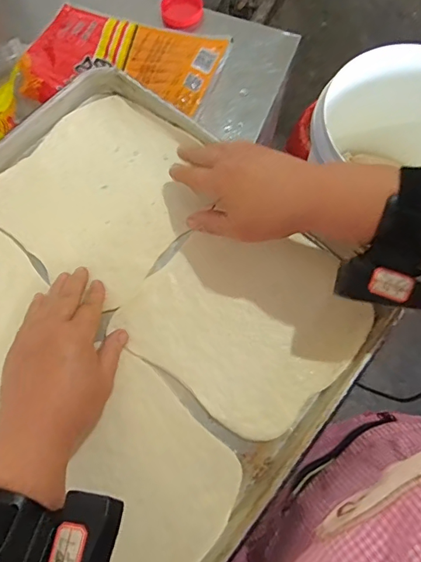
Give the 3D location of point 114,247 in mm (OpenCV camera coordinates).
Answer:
(-94, -33, 426)

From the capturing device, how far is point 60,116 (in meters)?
0.454

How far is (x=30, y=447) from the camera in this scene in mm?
298

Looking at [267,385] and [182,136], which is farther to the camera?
[182,136]

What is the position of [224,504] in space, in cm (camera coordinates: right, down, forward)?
(1.0, 17.6, 37.4)

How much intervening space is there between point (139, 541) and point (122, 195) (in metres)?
0.301

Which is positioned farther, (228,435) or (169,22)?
(169,22)

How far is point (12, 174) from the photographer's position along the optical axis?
17.56 inches

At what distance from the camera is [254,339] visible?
16.00 inches

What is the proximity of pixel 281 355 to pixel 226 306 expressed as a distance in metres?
0.064

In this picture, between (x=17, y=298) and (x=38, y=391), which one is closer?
(x=38, y=391)

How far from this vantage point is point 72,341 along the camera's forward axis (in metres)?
0.345

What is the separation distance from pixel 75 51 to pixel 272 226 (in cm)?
44.5

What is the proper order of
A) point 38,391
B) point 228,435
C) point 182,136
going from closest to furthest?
1. point 38,391
2. point 228,435
3. point 182,136

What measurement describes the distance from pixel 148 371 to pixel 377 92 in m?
0.809

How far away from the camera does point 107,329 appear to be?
0.405 m

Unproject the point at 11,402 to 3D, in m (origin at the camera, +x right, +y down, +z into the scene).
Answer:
(-0.142, 0.086, 0.320)

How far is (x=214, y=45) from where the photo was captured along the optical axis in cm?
58.8

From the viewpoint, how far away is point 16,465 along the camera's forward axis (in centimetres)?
29.3

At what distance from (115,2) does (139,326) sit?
578mm

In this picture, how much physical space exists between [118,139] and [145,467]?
317 mm

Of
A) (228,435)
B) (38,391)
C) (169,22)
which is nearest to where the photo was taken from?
(38,391)

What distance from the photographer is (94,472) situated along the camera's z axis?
1.212 feet
